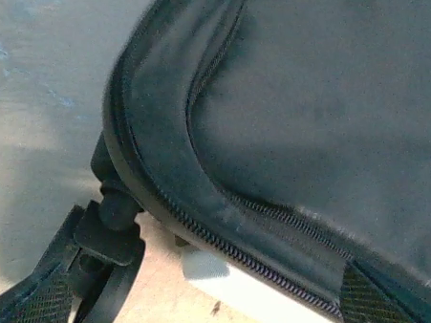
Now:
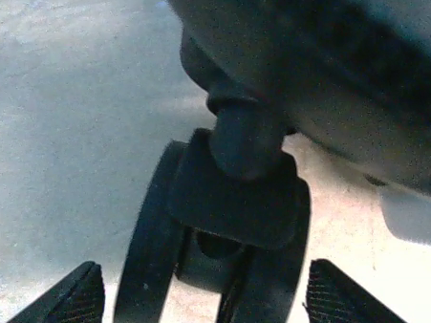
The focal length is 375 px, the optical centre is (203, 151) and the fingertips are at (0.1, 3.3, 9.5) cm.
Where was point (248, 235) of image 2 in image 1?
[111, 257]
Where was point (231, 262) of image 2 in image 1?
[95, 275]
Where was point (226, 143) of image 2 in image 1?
[108, 210]
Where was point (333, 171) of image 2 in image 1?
[161, 242]
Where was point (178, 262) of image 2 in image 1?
[70, 272]
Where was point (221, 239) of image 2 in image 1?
[96, 261]
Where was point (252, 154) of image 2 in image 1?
[119, 218]
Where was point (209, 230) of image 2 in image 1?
[94, 251]
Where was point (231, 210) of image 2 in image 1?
[106, 243]
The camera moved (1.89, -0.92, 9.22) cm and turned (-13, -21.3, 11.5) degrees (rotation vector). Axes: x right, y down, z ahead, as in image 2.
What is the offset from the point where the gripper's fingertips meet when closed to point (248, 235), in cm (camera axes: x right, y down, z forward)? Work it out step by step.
Match in image 1: (111, 257)
Lens distortion: small
Without the rotation = (111, 257) rotated by (13, 21.3, -11.5) degrees = (266, 170)
Shift in y = 170 - 235 = -65 px
Pixels from centre = 170 - 151 = 19 px
Depth = (focal length · move down - pixels from centre · move ahead) / shift = (375 · (-0.92) - 19 · 9.22) / (-65) = (-345 - 175.18) / (-65) = -520.18 / (-65) = 8.0 cm
Right of the camera = (x - centre x) · depth / focal length = (248 - 203) · 8.0 / 375 = 1.0 cm
Down from the camera = (y - centre y) · depth / focal length = (235 - 151) · 8.0 / 375 = 1.8 cm
Offset = (right, down, depth) - fingertips = (1.0, 1.8, 8.0) - (0.1, 3.3, 9.5) = (0.9, -1.5, -1.5) cm
Would the fingertips close on that exact spot? no
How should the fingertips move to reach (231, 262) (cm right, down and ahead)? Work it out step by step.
Match in image 1: (95, 275)
Lens distortion: small
Without the rotation = (95, 275) rotated by (13, 21.3, -11.5) degrees = (255, 187)
Shift in y = 187 - 262 = -75 px
Pixels from centre = 187 - 151 = 36 px
Depth = (focal length · move down - pixels from centre · move ahead) / shift = (375 · (-0.92) - 36 · 9.22) / (-75) = (-345 - 331.92) / (-75) = -676.92 / (-75) = 9.0 cm
Right of the camera = (x - centre x) · depth / focal length = (231 - 203) · 9.0 / 375 = 0.7 cm
Down from the camera = (y - centre y) · depth / focal length = (262 - 151) · 9.0 / 375 = 2.7 cm
Offset = (right, down, depth) - fingertips = (0.7, 2.7, 9.0) - (0.1, 3.3, 9.5) = (0.6, -0.6, -0.5) cm
Would the fingertips close on that exact spot? yes
